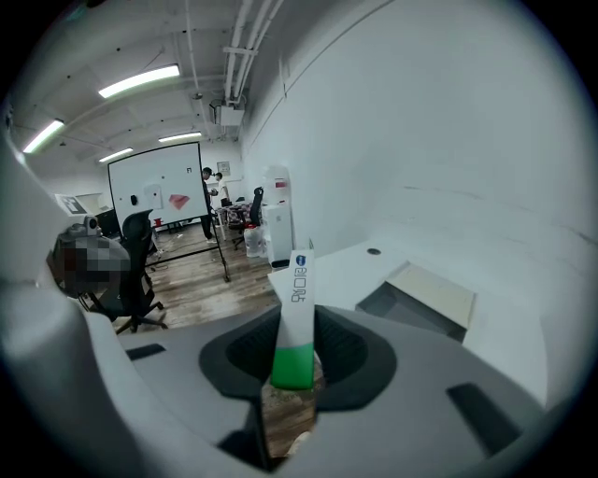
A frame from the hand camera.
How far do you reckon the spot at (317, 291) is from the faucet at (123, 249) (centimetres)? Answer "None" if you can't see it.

None

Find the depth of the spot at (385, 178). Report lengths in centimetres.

Roughly 57.3 cm

